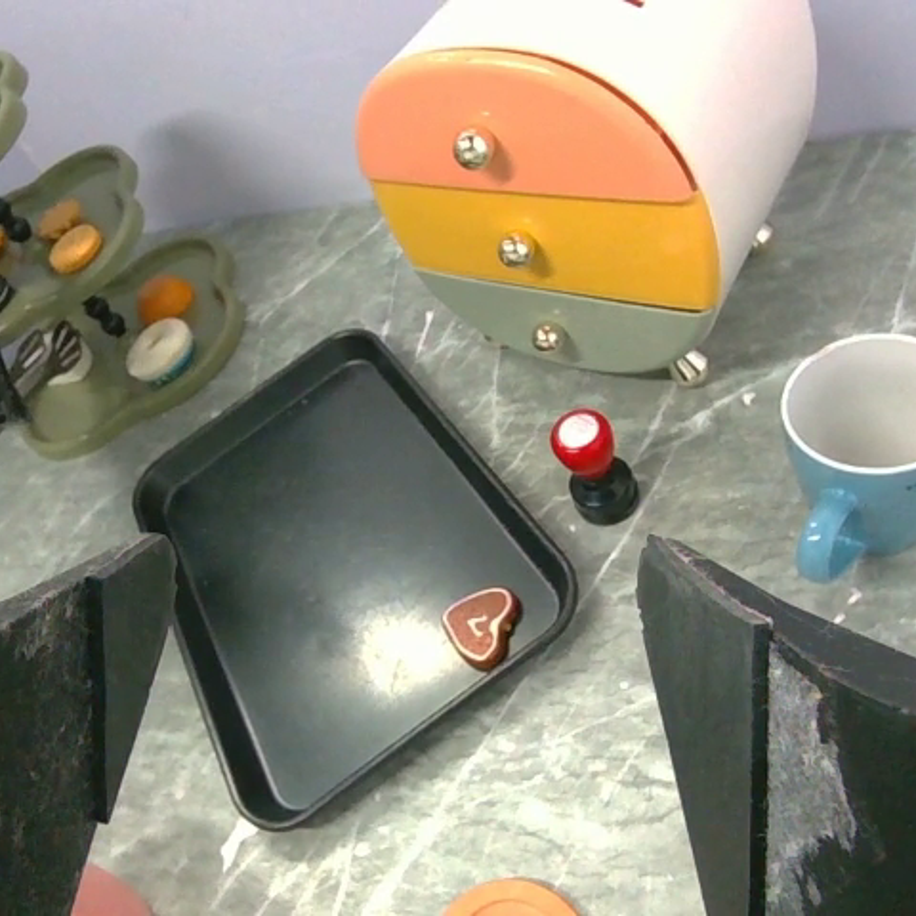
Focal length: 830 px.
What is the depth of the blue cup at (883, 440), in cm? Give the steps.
Actual span ≈ 11.2 cm
Edge pixels: (873, 334), (895, 552)
Span in the image = √((895 - 873)² + (552 - 334)²) = 219 px
Distance from the camera = focal length × actual span / span in the image = 830 × 11.2 / 219 = 42.4 cm
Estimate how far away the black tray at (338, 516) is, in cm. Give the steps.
Actual span ≈ 24.0 cm
Edge pixels: (190, 670), (480, 459)
Span in the image = √((480 - 190)² + (670 - 459)²) = 359 px
Distance from the camera = focal length × actual span / span in the image = 830 × 24.0 / 359 = 55.5 cm
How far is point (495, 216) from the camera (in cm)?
48.3
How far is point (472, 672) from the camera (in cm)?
49.5
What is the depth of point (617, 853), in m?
0.41
